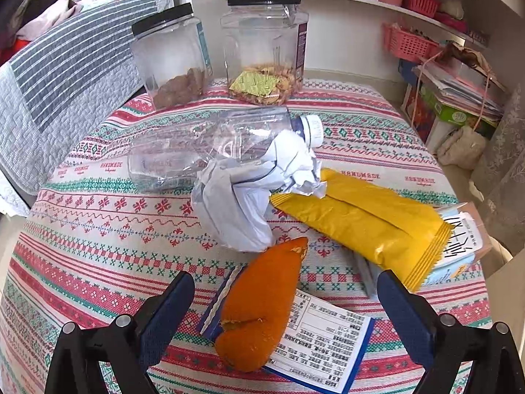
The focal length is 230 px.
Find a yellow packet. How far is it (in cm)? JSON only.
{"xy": [371, 225], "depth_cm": 13.2}
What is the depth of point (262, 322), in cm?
10.7
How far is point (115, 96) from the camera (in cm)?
40.4
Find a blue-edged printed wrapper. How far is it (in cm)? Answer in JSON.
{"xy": [323, 353], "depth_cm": 11.1}
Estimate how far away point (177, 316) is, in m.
0.083
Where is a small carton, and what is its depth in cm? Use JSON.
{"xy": [459, 246], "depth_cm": 13.1}
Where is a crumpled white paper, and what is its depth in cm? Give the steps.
Pixel: (250, 192)
Opposite edges: (208, 233), (304, 143)
Size in the image = √((304 − 208)² + (233 − 143)²) = 132 px
True size ≈ 7.6 cm
Depth = focal length × true size ÷ size in the image = 230 × 7.6 ÷ 132 = 13.2 cm
